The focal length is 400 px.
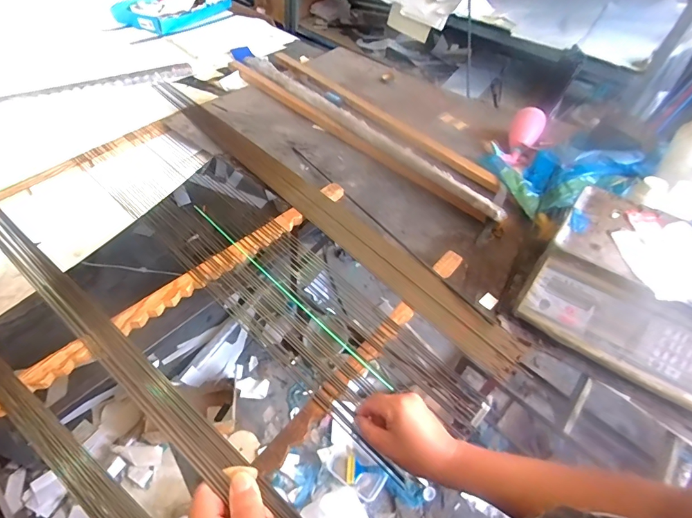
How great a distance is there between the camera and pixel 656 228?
734 mm

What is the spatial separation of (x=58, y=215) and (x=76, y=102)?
0.403 metres

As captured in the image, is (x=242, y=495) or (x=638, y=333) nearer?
(x=242, y=495)

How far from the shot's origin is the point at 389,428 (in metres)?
0.451

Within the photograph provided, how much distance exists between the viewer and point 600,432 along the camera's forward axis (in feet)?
4.333

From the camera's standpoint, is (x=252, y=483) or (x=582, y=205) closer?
(x=252, y=483)

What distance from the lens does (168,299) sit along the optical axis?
67.6cm

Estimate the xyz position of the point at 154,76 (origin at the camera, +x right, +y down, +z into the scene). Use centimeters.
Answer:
(-57.9, -55.0, 116.3)

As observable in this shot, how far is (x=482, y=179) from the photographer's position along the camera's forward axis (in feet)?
3.201

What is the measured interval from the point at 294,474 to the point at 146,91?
1.230 meters

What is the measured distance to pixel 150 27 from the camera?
1.379 m

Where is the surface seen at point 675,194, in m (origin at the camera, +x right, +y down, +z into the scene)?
(0.632, -0.125, 0.805)

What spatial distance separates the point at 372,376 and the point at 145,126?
1.095 m

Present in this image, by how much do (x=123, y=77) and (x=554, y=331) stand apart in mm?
1267

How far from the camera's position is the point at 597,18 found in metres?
1.478

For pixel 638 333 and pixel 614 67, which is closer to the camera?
pixel 638 333

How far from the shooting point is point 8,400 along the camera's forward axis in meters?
0.539

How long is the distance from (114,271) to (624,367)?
5.684ft

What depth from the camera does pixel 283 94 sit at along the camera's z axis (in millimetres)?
1136

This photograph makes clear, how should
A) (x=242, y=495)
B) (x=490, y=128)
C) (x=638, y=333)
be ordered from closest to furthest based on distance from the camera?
(x=242, y=495) → (x=638, y=333) → (x=490, y=128)

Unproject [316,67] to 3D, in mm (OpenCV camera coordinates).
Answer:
(-104, -667, 1375)

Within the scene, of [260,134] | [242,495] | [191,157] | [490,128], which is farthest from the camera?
[490,128]

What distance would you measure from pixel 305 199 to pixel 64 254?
53.2 centimetres
